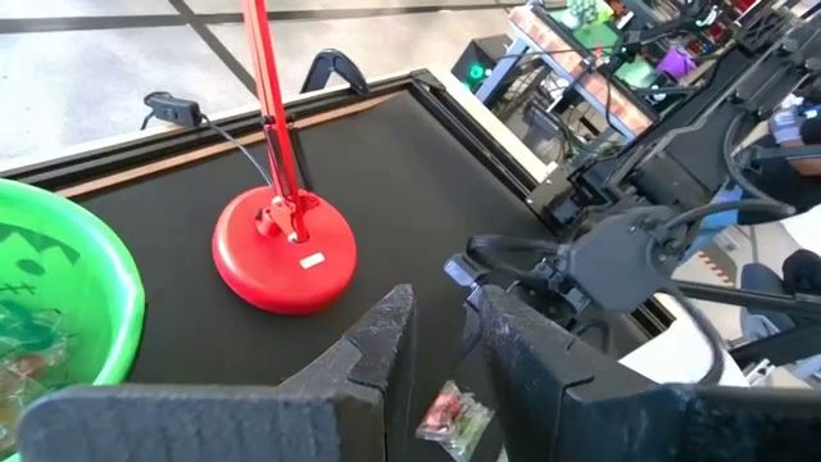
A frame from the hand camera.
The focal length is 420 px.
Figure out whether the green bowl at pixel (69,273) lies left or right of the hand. left
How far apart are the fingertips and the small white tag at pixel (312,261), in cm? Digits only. 33.8
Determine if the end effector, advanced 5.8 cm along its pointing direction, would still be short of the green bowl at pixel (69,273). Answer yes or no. Yes
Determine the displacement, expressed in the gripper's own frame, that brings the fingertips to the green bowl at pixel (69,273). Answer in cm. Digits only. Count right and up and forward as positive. [-23.0, -5.8, 14.0]
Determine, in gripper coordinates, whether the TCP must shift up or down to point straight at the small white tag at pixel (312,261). down
